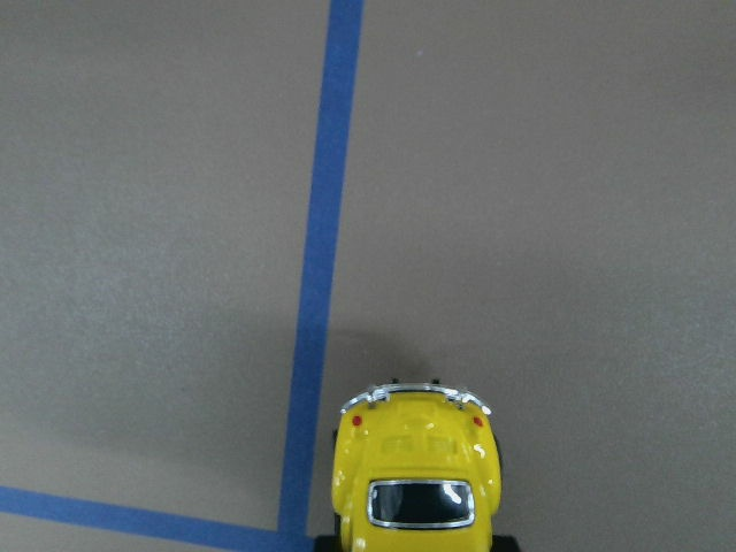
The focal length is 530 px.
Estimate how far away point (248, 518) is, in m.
0.187
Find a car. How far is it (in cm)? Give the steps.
Position in the image: (420, 477)
Endpoints: (332, 465), (500, 465)
Apparent size = 500 - 332 = 168 px
Real size ≈ 4.4 cm
Depth = focal length * real size / apparent size = 530 * 4.4 / 168 = 13.9 cm
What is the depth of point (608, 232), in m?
0.165
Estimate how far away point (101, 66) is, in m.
0.168
